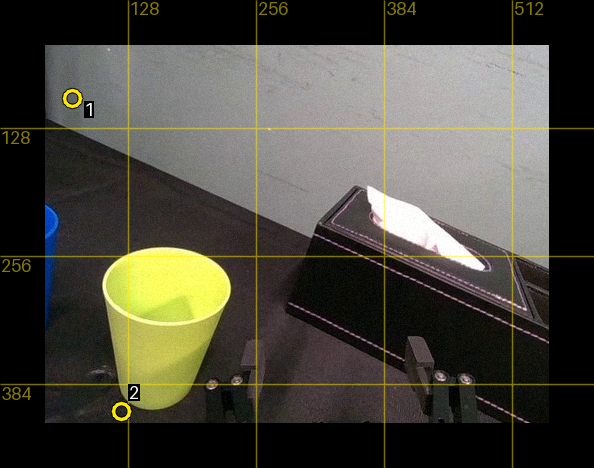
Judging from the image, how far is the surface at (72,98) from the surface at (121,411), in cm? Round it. 88
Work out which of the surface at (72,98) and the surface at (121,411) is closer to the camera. surface at (121,411)
